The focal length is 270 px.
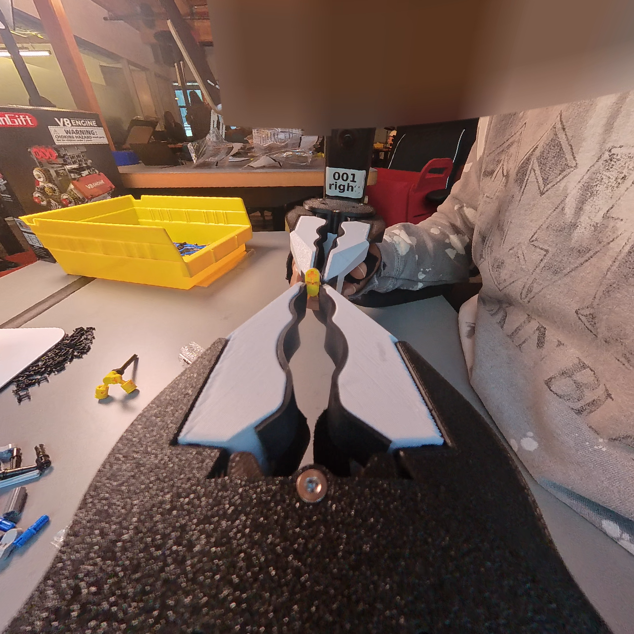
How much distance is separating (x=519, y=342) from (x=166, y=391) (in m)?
0.259

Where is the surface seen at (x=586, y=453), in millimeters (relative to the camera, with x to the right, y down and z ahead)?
(162, 82, 160)

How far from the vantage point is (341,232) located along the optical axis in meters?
0.224

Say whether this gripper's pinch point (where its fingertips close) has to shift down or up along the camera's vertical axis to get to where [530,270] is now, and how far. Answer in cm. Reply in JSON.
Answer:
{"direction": "up", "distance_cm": 2.3}

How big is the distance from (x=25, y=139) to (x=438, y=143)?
1357 millimetres

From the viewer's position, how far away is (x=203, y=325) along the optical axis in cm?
34.6

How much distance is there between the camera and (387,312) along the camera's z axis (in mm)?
367

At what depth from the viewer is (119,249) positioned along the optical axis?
405 millimetres

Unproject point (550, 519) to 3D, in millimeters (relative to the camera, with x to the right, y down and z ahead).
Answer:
(146, 126, 166)

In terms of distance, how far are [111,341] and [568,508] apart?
0.445 metres

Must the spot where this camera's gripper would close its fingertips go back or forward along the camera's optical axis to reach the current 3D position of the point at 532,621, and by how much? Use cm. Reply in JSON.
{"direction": "back", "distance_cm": 11.5}

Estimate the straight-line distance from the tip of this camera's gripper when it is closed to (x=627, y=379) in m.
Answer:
0.186

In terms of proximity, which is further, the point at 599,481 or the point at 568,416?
the point at 568,416

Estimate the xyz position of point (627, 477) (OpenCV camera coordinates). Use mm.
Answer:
(167, 87, 144)

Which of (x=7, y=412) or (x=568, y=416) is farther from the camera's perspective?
(x=7, y=412)

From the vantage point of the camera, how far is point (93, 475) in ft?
0.627

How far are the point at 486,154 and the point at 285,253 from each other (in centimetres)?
37.3

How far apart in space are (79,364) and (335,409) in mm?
338

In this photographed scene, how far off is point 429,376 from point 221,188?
716 mm

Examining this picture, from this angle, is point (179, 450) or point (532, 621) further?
point (179, 450)

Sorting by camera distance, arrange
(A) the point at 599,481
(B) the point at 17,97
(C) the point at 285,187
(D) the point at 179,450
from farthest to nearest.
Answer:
1. (B) the point at 17,97
2. (C) the point at 285,187
3. (A) the point at 599,481
4. (D) the point at 179,450

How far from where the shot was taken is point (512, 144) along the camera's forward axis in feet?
0.785

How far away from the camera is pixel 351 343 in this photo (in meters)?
0.095

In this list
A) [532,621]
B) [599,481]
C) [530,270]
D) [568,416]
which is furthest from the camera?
[530,270]

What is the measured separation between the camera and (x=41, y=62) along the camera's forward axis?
10.307 feet

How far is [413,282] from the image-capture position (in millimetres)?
379

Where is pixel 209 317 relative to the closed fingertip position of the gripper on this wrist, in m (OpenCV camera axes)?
(-0.147, 0.016, 0.209)
